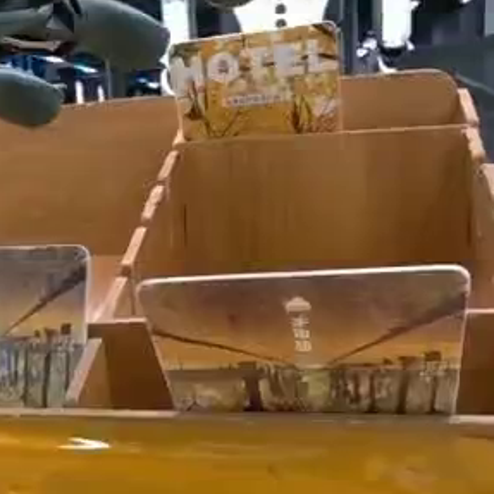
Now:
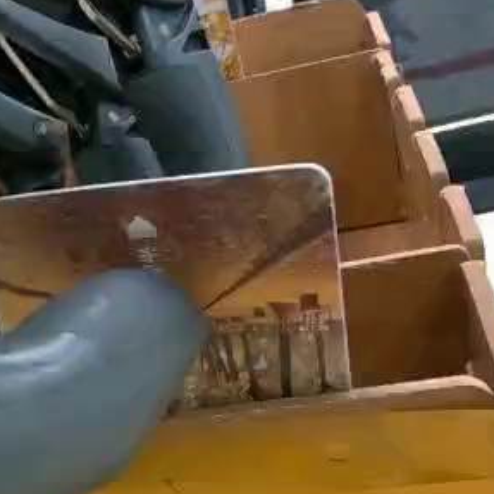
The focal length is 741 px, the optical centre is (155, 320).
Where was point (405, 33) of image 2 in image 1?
out of view
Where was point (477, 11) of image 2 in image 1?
out of view
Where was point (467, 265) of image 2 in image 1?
out of view
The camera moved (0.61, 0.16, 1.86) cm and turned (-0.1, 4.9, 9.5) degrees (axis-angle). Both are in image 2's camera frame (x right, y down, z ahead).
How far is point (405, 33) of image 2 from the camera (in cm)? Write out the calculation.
In image 1: out of view, so can't triangulate
Estimated depth: about 133.1 cm
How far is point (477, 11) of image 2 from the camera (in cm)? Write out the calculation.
In image 1: out of view, so can't triangulate
Estimated depth: about 123.9 cm
